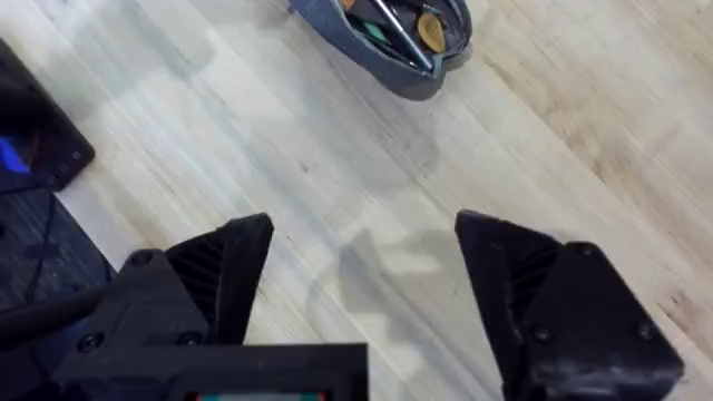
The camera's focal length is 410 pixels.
The depth of the point at <464, 192> is sixteen inches.
From the viewpoint of this photo, the point at <96, 71> is nineteen inches away.
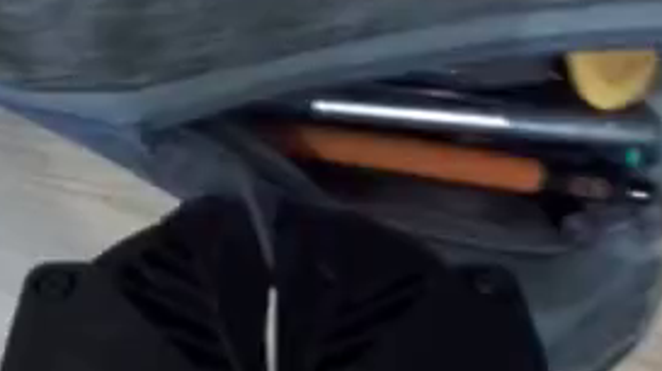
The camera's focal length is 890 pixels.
The depth of the point at <602, 151> is ten inches.
From the viewpoint of this photo, the point at <527, 120> is ten inches away.
